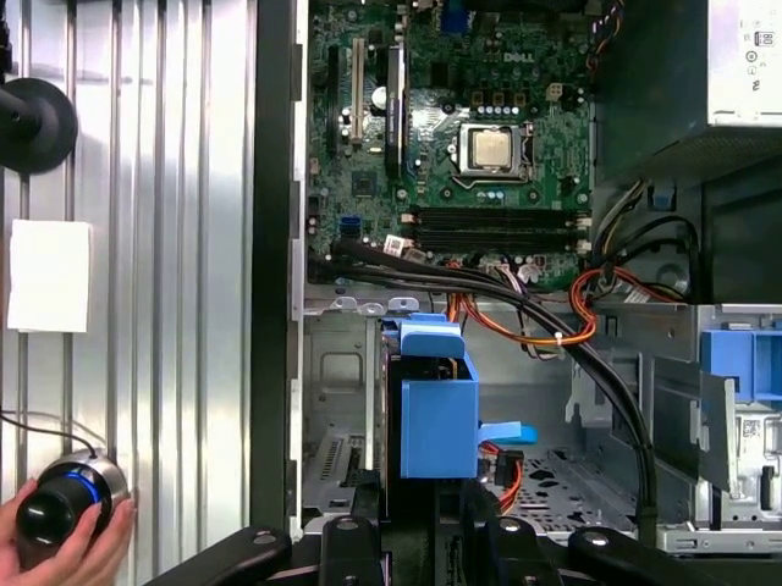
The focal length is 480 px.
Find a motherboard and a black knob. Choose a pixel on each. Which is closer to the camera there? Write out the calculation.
Motherboard: pixel (449, 110), depth ~ 41.8 cm
Black knob: pixel (50, 513), depth ~ 37.9 cm
Compare the depths: 37.9 < 41.8
Closer: black knob
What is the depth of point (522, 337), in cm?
34.0
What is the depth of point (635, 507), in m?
0.320
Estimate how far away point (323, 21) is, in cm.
41.5
